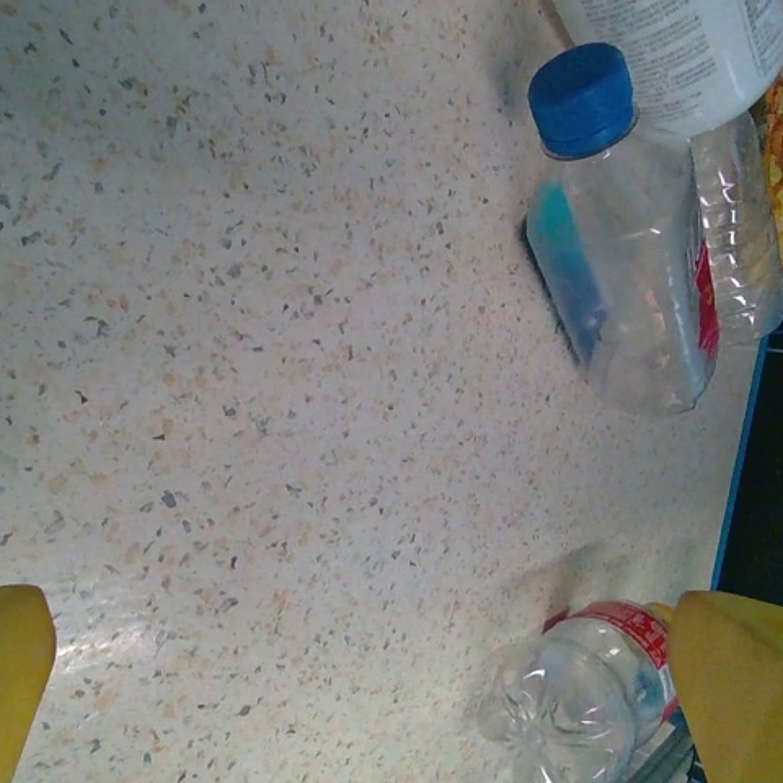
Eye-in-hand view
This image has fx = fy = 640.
### check: width of the blue-capped bottle < 10 cm?
A: Yes B: No
A

### Depth estimate for the blue-capped bottle, please.
A: 21.7 cm B: 36.8 cm
A

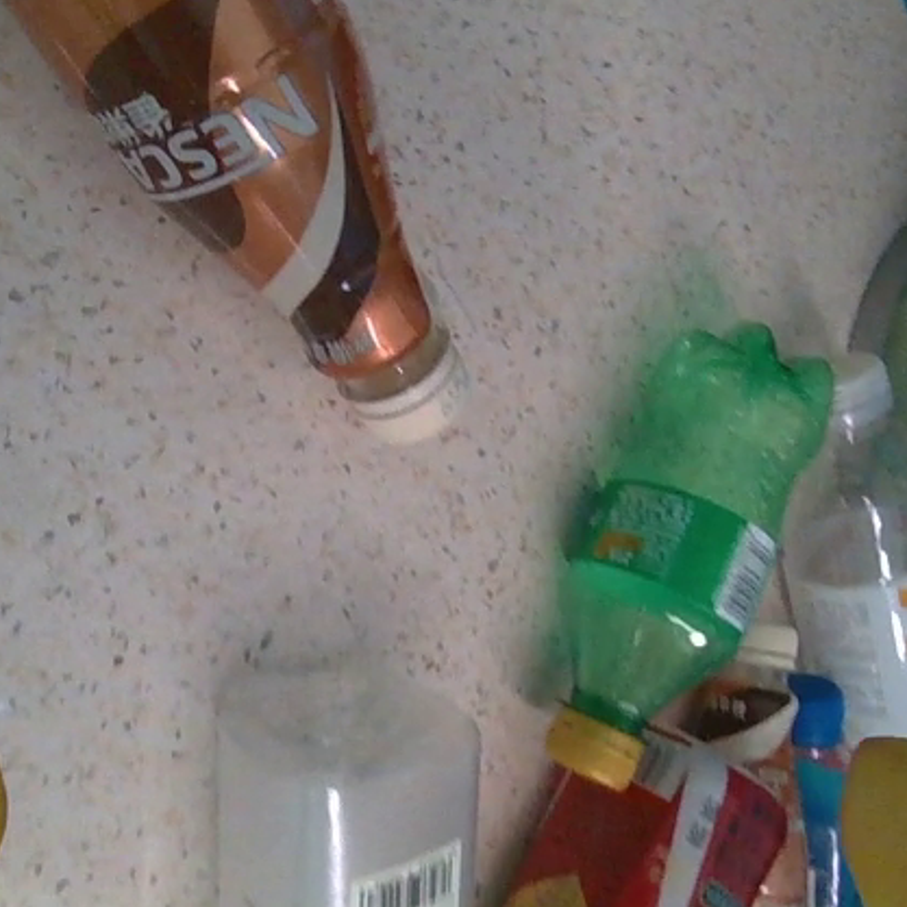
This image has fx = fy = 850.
### check: width of the green bottle < 4 cm?
A: No B: Yes
A

### Depth estimate for the green bottle, please.
A: 12.1 cm B: 26.3 cm
B

